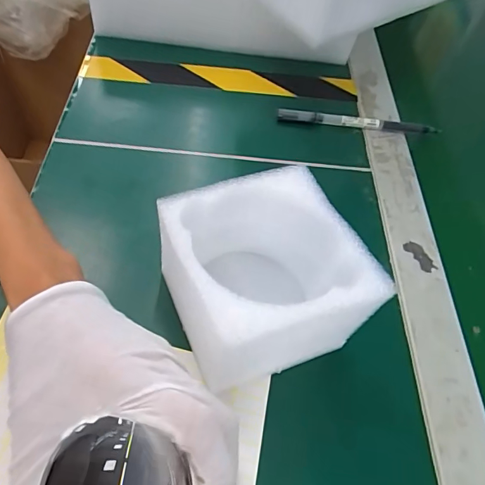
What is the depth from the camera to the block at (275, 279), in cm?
26.4
